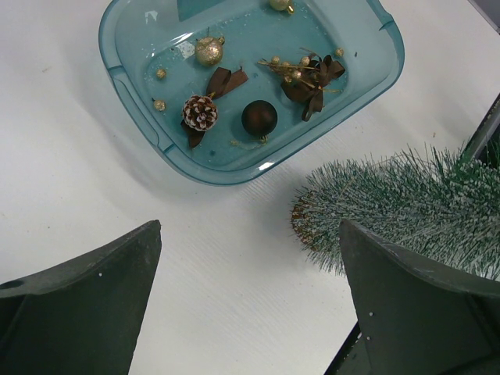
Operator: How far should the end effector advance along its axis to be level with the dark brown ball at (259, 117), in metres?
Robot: 0.237 metres
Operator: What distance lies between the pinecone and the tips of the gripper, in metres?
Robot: 0.258 metres
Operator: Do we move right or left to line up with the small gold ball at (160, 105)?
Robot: Left
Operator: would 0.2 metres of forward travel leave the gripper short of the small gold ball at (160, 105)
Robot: Yes
